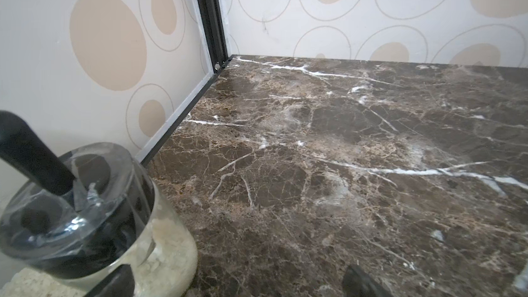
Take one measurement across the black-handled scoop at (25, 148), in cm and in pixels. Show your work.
True span ≈ 1.4 cm
Opposite edges: (13, 167), (35, 134)
Apparent span = √((35 - 13)² + (167 - 134)²) = 40 px
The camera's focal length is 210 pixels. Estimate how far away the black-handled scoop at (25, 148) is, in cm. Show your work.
Distance from the camera = focal length · true span / apparent span = 210 · 1.4 / 40 = 7.3 cm
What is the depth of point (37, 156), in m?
0.083
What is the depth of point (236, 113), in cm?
30.2
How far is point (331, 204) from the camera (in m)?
0.193
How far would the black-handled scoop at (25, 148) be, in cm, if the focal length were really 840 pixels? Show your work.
Distance from the camera = focal length · true span / apparent span = 840 · 1.4 / 40 = 29.4 cm
